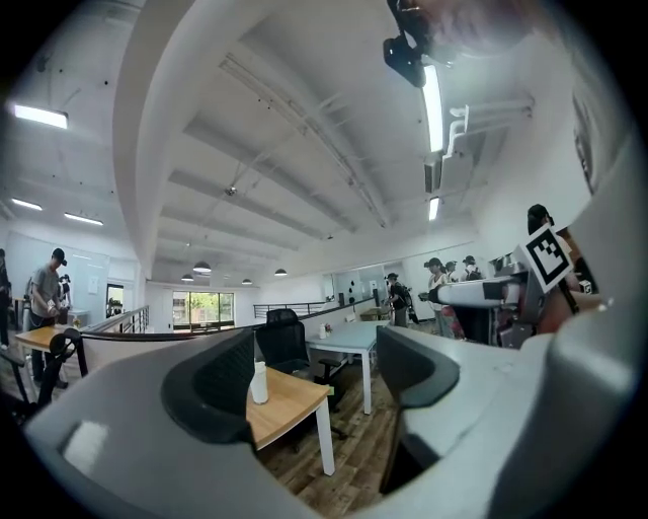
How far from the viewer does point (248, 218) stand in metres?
4.461

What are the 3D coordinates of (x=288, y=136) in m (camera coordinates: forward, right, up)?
(2.052, -0.524, 1.932)

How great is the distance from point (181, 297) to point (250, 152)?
6.459m

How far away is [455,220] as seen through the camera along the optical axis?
13.648 feet

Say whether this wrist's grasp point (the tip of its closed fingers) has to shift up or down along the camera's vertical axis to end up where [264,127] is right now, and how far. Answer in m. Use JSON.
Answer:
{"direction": "up", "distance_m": 2.048}

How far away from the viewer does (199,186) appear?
9.049 ft

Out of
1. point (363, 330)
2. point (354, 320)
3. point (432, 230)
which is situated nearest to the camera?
point (363, 330)

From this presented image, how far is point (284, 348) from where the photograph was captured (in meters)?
1.289

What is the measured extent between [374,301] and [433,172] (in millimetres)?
4007

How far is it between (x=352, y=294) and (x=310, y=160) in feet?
16.147

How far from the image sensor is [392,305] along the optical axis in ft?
11.184

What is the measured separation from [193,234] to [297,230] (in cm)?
374.9

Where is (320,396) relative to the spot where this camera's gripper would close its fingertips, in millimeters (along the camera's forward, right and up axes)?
(487, -9, -642)

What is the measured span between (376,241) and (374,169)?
312.1cm

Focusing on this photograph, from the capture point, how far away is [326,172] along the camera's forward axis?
3006 millimetres

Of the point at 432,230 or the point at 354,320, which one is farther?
the point at 432,230

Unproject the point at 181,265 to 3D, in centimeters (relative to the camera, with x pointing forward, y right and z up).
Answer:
(530.3, -607.2, -37.7)

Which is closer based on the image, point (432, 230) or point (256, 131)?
point (256, 131)

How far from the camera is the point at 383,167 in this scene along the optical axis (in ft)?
9.143

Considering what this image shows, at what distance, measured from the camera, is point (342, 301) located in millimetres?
6034

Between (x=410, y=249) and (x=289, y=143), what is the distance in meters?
4.834

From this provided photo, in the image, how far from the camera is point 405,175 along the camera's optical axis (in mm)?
2966

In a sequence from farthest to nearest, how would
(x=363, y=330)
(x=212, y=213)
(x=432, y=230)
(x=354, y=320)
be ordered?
(x=432, y=230) → (x=212, y=213) → (x=354, y=320) → (x=363, y=330)

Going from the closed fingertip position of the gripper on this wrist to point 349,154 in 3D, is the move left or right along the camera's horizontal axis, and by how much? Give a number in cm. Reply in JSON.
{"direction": "right", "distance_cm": 47.7}

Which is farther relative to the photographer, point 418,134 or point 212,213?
point 212,213

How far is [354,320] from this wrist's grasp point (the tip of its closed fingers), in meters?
3.218

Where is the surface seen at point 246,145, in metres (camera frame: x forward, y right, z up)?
(2.133, -1.276, 1.914)
